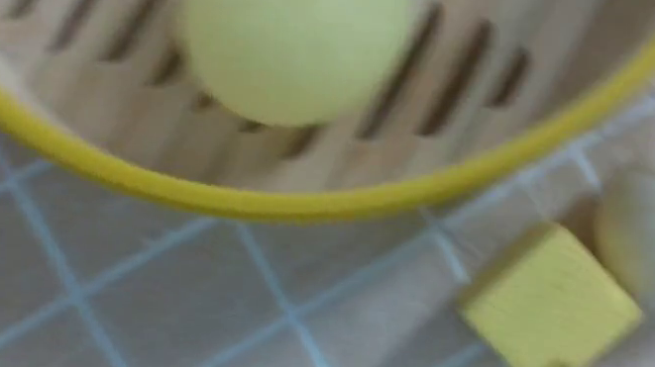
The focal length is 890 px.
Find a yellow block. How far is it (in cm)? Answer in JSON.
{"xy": [548, 307], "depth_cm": 23.5}
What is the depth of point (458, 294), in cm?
26.5
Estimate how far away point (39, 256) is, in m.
0.260
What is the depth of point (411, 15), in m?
0.236
